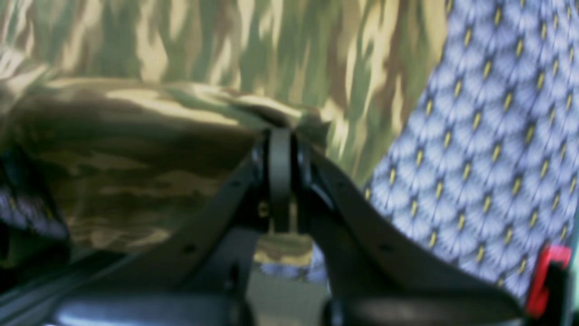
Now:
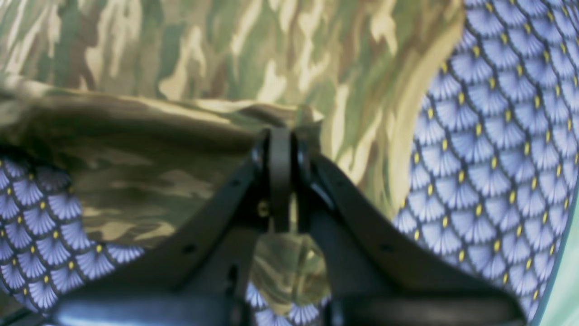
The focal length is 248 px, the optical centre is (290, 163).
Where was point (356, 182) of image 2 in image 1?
[388, 40]
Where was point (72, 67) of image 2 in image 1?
out of view
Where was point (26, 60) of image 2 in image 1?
out of view
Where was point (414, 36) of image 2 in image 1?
out of view
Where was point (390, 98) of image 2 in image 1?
out of view
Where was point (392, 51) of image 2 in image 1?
out of view
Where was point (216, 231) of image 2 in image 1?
on the gripper
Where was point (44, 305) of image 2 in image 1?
hidden
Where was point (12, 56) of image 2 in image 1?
out of view
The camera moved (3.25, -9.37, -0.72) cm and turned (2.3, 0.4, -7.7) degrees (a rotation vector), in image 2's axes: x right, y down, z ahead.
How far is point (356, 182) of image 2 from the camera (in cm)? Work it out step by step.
Match in image 1: (388, 40)
Lens distortion: small
Without the rotation = (388, 40) rotated by (-2.3, -0.4, 7.7) degrees = (399, 66)
Shift in y = 66 - 182 = -116 px
Pixels from centre = 66 - 163 = -97 px
Depth = (focal length * move down - pixels from centre * move ahead) / shift = (248 * (-9.37) - (-97) * (-0.72)) / (-116) = (-2323.76 - 69.84) / (-116) = -2393.6 / (-116) = 20.6 cm
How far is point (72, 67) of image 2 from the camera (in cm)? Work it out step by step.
Match in image 1: out of view, so can't triangulate
Estimated depth: about 20.6 cm
